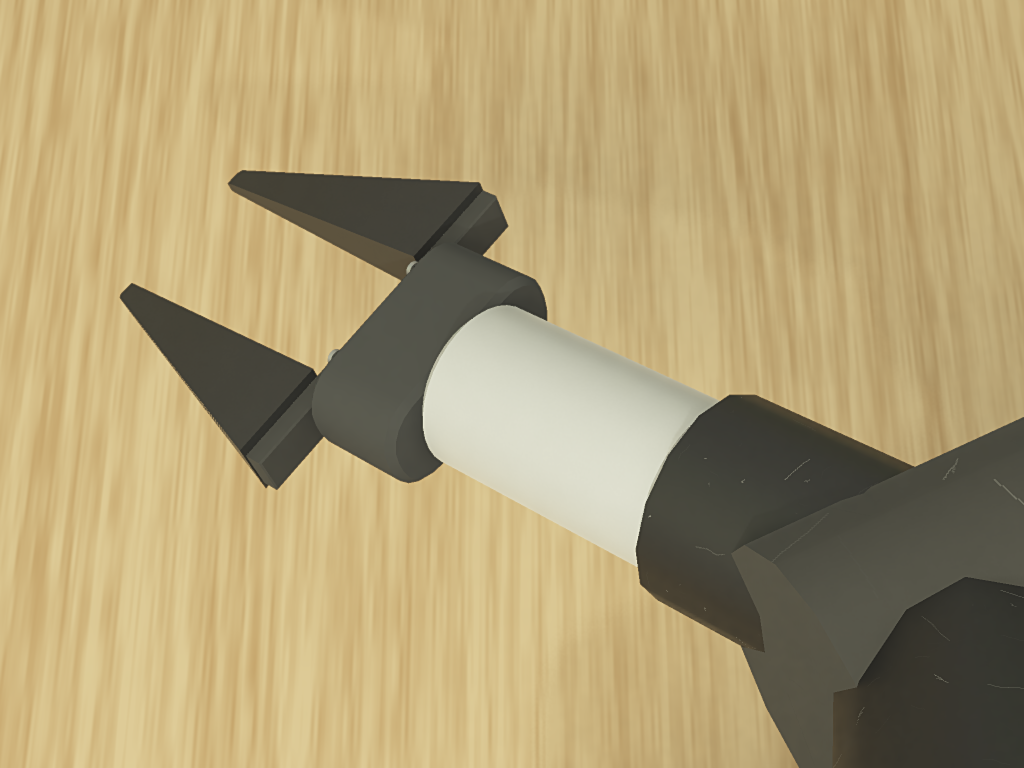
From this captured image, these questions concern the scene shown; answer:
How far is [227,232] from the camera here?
702mm

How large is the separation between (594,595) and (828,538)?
0.261m

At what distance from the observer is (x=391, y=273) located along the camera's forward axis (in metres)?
0.528

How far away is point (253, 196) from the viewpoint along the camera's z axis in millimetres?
553

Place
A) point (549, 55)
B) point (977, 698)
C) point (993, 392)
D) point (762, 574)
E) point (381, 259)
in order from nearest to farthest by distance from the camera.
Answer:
point (977, 698), point (762, 574), point (381, 259), point (993, 392), point (549, 55)

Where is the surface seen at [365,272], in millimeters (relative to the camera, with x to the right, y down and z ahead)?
(-56, -43, 695)

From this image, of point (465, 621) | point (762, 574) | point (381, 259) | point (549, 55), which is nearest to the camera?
point (762, 574)

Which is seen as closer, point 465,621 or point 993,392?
point 465,621

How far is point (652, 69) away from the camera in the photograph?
2.421 ft

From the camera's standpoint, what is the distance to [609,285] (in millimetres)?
694

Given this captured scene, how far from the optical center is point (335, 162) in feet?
2.351

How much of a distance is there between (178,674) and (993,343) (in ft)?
1.062

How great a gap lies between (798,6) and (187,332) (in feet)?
1.132

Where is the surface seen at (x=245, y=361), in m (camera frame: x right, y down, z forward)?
(-0.074, -0.006, 0.504)

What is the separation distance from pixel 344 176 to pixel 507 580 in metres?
0.172

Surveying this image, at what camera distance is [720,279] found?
695 millimetres

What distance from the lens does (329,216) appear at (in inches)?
20.93

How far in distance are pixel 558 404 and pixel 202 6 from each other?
1.218 feet

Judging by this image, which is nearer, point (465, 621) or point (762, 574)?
point (762, 574)

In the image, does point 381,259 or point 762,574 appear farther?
point 381,259

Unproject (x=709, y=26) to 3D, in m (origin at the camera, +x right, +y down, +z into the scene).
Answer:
(0.081, -0.147, 0.748)

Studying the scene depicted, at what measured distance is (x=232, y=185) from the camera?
558mm

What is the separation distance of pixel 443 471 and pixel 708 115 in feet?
0.615
